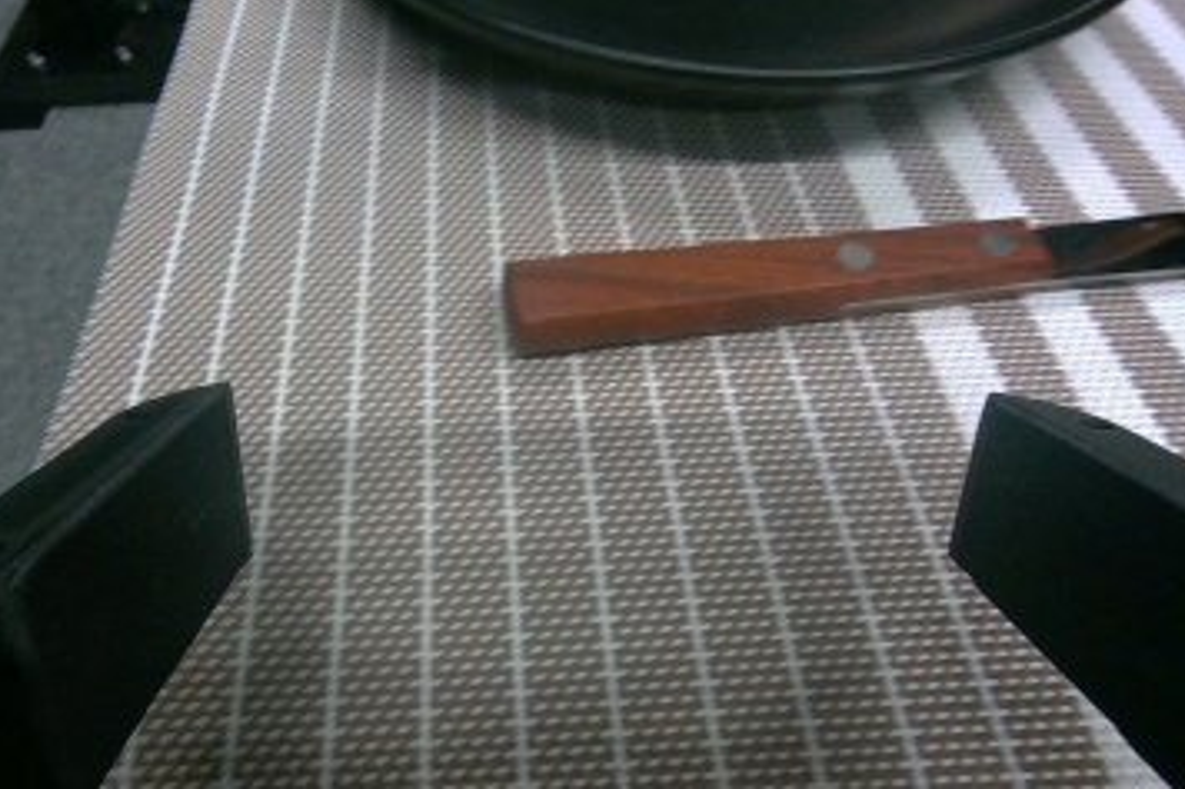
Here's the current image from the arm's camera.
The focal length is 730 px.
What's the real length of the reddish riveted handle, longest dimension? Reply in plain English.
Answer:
Tip to tip, the reddish riveted handle measures about 98 millimetres.
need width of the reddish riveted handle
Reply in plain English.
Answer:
A gripper closing on the reddish riveted handle needs an opening of about 14 millimetres.
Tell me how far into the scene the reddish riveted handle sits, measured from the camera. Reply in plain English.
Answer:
Looking through the camera, the reddish riveted handle is about 125 millimetres away.
